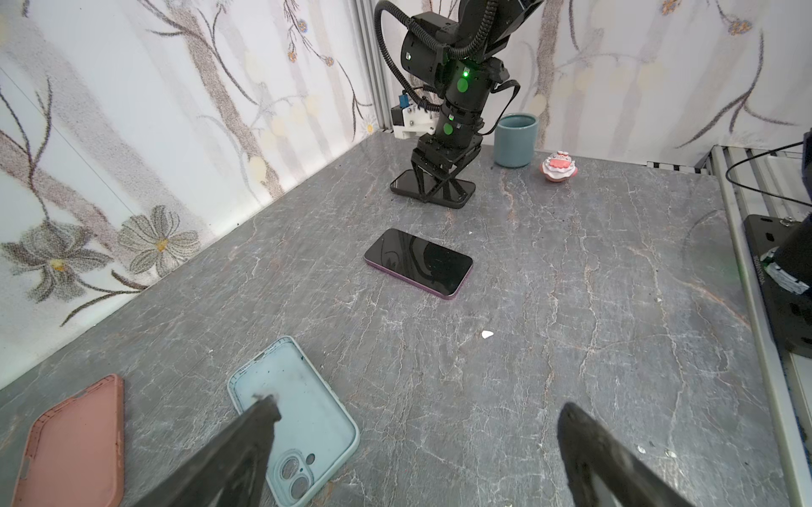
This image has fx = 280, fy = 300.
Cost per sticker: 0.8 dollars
wrist cam: the pale blue case at (294, 417) above or below the jaws' center line, how far
(in meters)
=> A correction of 0.167m down.
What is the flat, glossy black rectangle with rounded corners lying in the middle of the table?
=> It is a smartphone.
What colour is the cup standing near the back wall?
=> The cup is teal, a muted blue-green.
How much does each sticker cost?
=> Each sticker costs 0.8 dollars.
Lateral offset, tool tip to the pale blue case at (294, 417)? (in meters)
=> Looks like 0.113m to the left.
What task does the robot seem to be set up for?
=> It seems to be set up to put a smartphone into a protective case.
